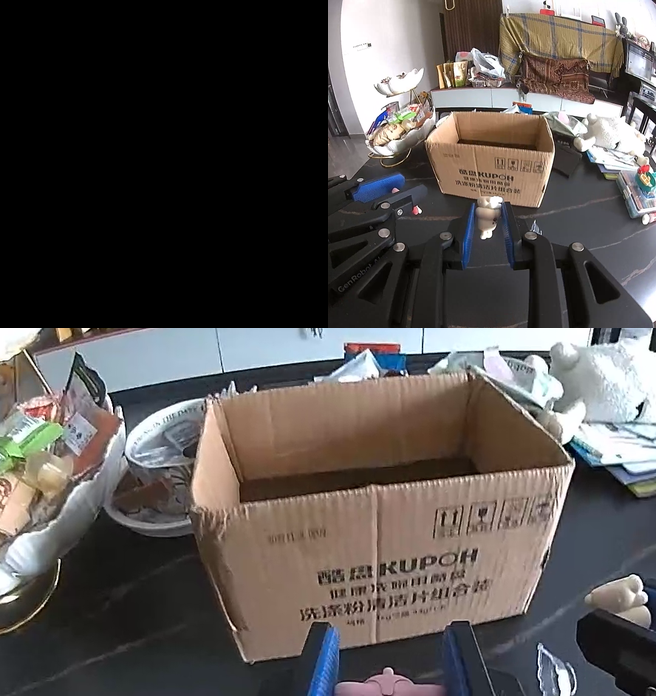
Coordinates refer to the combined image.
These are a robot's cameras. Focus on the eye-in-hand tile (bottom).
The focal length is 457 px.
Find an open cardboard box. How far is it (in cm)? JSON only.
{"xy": [381, 515], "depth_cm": 25.8}
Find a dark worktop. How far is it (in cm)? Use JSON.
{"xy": [56, 670], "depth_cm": 30.6}
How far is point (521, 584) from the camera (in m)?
0.336
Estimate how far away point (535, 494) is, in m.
0.275
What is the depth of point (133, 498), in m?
0.424
